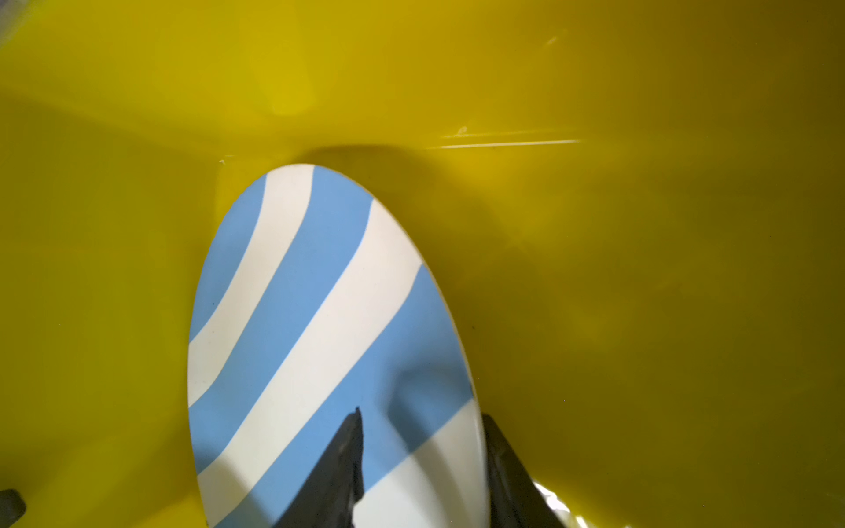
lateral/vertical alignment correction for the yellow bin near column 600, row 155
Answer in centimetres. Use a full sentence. Along its own axes, the gripper should go toward the yellow bin near column 600, row 155 by 5.8 cm to the right and 7.3 cm up.
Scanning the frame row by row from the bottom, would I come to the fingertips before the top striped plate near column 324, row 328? Yes.
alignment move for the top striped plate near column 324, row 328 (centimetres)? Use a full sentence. For a straight-on approach to the top striped plate near column 324, row 328, shift the end effector 3.7 cm to the left and 0.5 cm up.
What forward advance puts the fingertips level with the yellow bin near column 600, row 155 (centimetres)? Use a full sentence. The fingertips would draw level with the yellow bin near column 600, row 155 after a forward move of 3.3 cm.
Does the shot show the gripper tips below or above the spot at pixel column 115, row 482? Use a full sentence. The gripper tips appear above the spot at pixel column 115, row 482 in the shot.
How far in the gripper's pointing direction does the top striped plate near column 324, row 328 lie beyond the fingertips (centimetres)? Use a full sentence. Measured along the approach axis, the fingertips are short of the top striped plate near column 324, row 328 by 4.0 cm.
